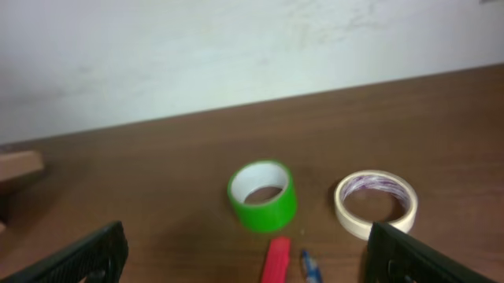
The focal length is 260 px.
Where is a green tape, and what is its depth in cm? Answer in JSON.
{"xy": [264, 216], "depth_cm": 32.1}
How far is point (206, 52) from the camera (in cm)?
59.0
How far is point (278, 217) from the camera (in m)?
0.328
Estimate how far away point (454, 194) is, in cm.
31.4
